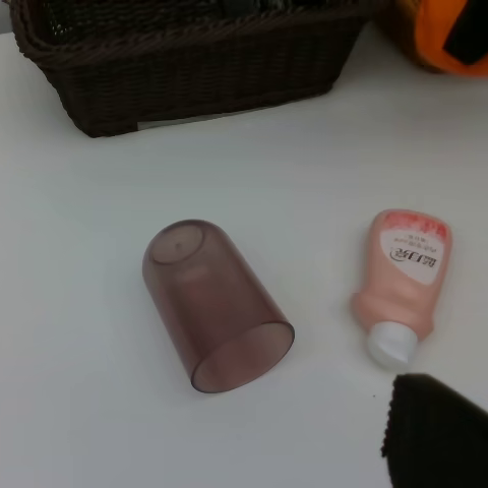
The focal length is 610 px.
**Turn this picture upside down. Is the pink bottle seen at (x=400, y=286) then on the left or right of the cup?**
left

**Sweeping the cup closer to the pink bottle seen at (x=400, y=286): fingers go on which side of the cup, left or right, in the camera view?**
left

